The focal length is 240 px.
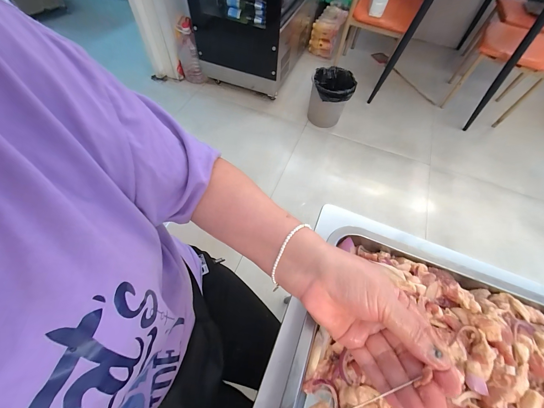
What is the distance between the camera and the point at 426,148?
145.5cm

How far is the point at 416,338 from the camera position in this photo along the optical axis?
7.30 inches

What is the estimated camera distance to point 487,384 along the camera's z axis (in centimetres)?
22.5

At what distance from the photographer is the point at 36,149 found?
0.15 m

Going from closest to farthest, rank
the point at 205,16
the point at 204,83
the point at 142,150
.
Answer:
the point at 142,150, the point at 205,16, the point at 204,83

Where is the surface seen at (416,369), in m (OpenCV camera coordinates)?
(0.116, 0.132, 0.190)

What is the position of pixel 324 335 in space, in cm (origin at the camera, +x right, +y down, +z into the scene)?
(6.1, 15.3, 27.6)

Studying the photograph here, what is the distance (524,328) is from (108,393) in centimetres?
41.0

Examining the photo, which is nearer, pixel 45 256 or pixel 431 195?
pixel 45 256

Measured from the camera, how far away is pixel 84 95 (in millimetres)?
167

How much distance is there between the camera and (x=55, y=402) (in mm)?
155

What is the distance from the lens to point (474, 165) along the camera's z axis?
1599 millimetres

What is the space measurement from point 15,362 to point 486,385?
0.37 metres

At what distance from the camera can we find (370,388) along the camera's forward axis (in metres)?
0.24

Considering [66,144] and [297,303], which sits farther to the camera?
[297,303]

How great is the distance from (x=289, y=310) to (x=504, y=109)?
2.29 metres

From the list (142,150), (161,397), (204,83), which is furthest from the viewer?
(204,83)

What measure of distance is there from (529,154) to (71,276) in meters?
2.34

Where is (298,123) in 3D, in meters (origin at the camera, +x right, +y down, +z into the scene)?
(0.171, -0.527, 1.557)

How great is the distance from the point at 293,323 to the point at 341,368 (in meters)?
0.07

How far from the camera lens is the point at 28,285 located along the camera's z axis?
0.14 meters

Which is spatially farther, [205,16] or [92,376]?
[205,16]

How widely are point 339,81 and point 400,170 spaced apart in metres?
0.66
